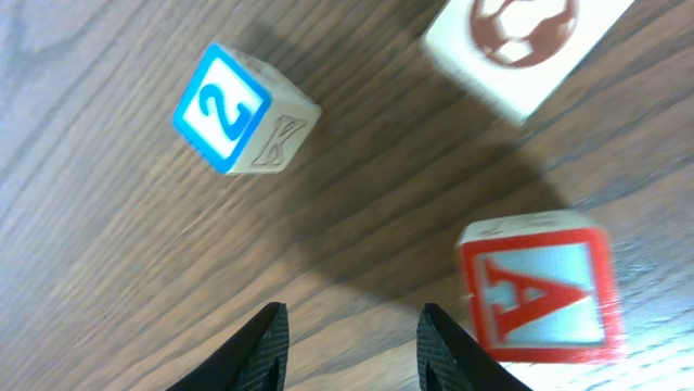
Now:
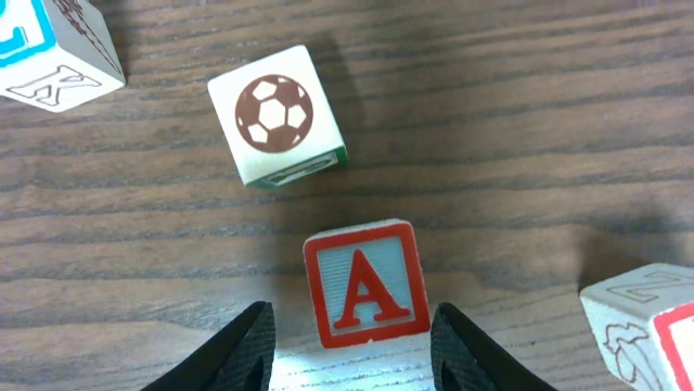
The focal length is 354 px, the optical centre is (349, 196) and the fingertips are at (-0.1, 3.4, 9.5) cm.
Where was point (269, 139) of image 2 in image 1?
[533, 46]
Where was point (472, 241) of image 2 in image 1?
out of view
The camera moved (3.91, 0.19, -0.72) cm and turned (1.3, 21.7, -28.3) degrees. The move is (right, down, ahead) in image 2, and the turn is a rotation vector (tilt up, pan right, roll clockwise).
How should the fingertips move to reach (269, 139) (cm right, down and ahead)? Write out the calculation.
Same point in image 1: (533, 46)
Lens distortion: small
Corrected for the turn = (533, 46) rotated by (-1.3, -21.7, 28.3) degrees = (427, 135)
Parallax in x = 427 - 269 = 158 px
Pixels from centre = 427 - 349 = 78 px
Depth = (focal length · move right - pixels from centre · move ahead) / parallax = (354 · 3.91 - 78 · (-0.72)) / 158 = (1384.14 - (-56.16)) / 158 = 1440.3 / 158 = 9.1 cm
Right of the camera = (x - centre x) · depth / focal length = (269 - 349) · 9.1 / 354 = -2.1 cm
Down from the camera = (y - centre y) · depth / focal length = (139 - 196) · 9.1 / 354 = -1.5 cm
Offset = (right, down, depth) - fingertips = (-2.1, -1.5, 9.1) - (-0.1, 3.4, 9.5) = (-2.0, -4.9, -0.4) cm
Between the fingers? no
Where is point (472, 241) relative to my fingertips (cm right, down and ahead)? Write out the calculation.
Same point in image 1: out of view, so can't triangulate
Depth by eye ≈ 12.2 cm
Right of the camera = (x - centre x) · depth / focal length = (472 - 349) · 12.2 / 354 = 4.2 cm
Down from the camera = (y - centre y) · depth / focal length = (241 - 196) · 12.2 / 354 = 1.6 cm
Offset = (right, down, depth) - fingertips = (4.2, 1.6, 12.2) - (-0.1, 3.4, 9.5) = (4.3, -1.8, 2.7) cm
Between the fingers? no
